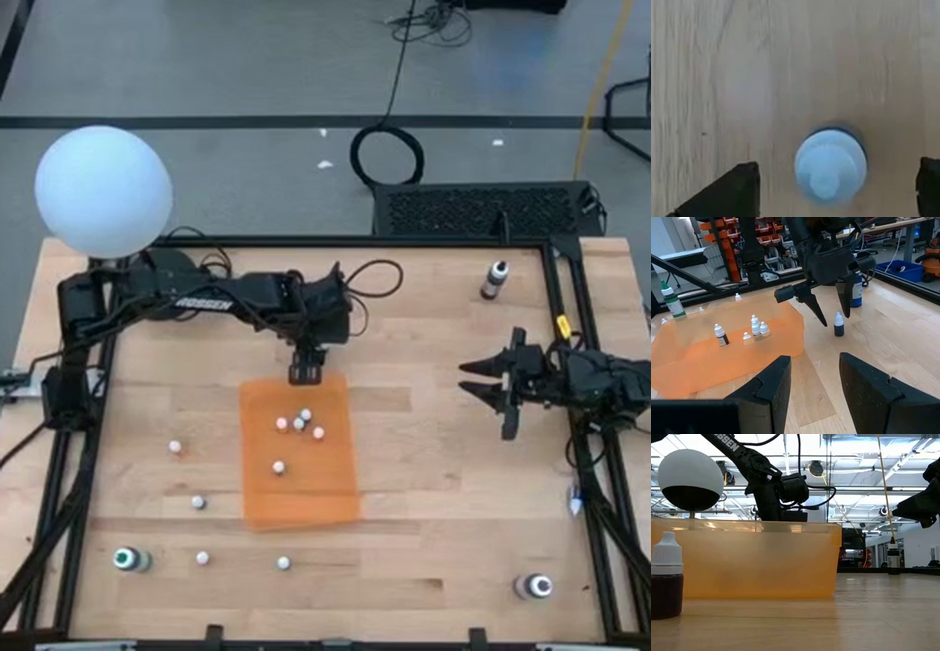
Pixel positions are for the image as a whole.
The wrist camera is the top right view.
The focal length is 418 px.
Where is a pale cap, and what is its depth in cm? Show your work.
Location: (830, 168)
Edge pixels: (830, 126), (830, 204)
Size in the image = 204 - 126 = 78 px
Physical size ≈ 1.8 cm
Depth = focal length × physical size / size in the image = 418 × 1.8 / 78 = 9.6 cm
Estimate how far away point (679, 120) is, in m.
0.135
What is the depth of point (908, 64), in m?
0.124
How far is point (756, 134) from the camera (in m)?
0.131
